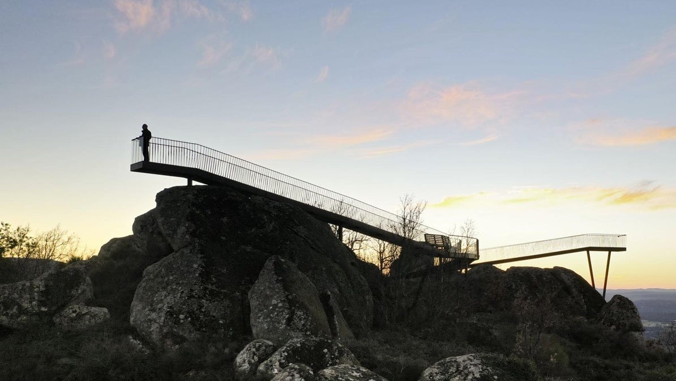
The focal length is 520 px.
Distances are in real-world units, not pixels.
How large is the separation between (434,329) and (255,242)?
43.1 ft

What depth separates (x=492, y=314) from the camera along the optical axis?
40500mm

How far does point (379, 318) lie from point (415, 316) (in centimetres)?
423

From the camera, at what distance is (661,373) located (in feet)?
89.8

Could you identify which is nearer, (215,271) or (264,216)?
(215,271)

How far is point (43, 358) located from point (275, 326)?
8.48 meters

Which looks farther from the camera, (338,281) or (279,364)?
(338,281)

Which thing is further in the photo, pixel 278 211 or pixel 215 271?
pixel 278 211

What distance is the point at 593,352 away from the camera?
111ft

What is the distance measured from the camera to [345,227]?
38781mm

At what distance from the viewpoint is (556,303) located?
140 feet

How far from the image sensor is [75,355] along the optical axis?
19.4 metres

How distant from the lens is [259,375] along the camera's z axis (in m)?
15.2

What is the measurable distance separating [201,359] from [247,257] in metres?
7.77

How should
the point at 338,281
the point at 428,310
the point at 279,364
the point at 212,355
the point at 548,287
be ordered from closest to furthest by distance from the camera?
the point at 279,364 < the point at 212,355 < the point at 338,281 < the point at 428,310 < the point at 548,287

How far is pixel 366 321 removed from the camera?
28172 mm

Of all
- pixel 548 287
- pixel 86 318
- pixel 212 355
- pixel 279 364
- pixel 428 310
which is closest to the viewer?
pixel 279 364

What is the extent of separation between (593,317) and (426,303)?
16164 mm

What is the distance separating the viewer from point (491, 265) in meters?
47.3

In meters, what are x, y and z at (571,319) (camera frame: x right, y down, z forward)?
(17.83, 9.84, 39.38)

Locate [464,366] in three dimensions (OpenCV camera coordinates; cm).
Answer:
(344, 478, 1402)

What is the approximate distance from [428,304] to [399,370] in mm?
18927

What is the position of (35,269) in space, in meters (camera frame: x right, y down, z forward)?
(-21.16, 5.48, 36.06)
